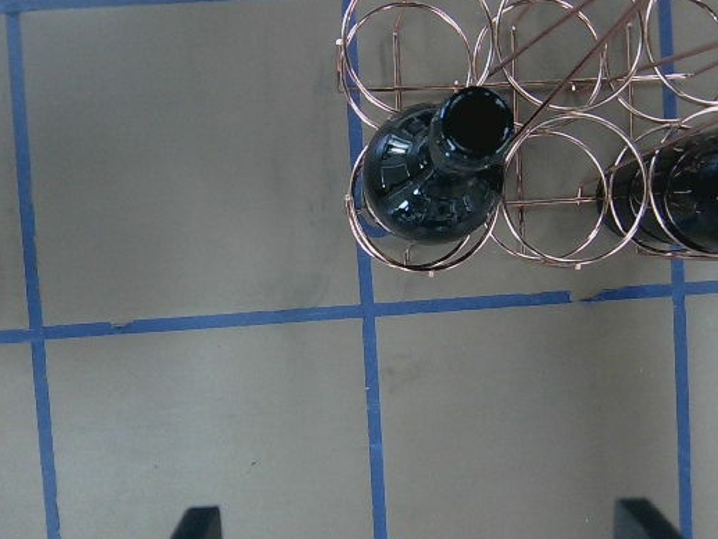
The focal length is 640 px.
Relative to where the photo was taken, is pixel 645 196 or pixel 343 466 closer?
pixel 645 196

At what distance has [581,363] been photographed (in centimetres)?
48.2

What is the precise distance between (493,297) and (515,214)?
6.4cm

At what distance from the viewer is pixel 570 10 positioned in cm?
47.2

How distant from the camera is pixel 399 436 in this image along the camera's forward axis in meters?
0.48

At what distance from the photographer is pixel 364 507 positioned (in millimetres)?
484

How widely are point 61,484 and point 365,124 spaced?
0.35 metres

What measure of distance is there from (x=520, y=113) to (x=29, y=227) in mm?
370

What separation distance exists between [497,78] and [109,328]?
0.34 m

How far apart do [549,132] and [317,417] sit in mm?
270

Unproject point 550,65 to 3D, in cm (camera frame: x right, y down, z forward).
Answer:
(14.2, -15.1, 47.5)

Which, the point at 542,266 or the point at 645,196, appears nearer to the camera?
the point at 645,196

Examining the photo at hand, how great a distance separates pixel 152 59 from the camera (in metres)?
0.47

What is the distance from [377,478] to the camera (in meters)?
0.48

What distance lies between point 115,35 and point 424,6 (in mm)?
223

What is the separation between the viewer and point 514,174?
18.75 inches

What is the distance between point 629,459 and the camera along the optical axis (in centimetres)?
48.6

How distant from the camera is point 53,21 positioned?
18.42 inches

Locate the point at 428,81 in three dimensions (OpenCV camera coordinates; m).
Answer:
(0.051, -0.139, 0.473)

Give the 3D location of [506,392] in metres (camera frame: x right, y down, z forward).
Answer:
(0.111, 0.093, 0.482)

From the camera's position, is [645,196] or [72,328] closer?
[645,196]
